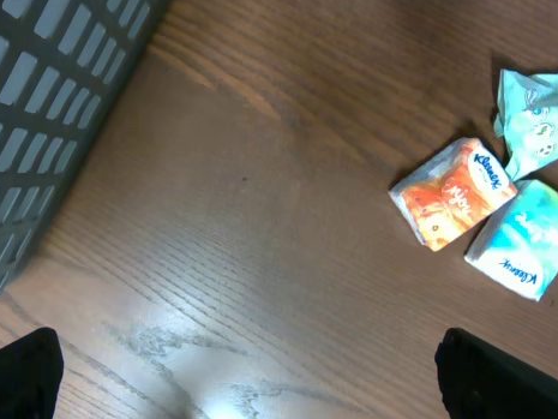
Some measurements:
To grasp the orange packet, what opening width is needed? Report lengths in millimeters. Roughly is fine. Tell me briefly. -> I'd estimate 75mm.
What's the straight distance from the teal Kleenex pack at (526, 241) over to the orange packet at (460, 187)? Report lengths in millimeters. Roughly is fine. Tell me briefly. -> My estimate is 61mm.
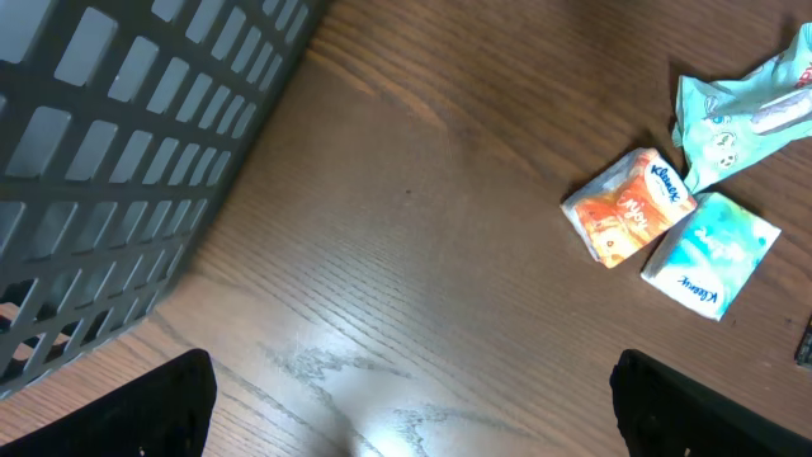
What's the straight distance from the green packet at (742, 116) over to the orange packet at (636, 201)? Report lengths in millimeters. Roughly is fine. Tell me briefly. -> My estimate is 84mm.
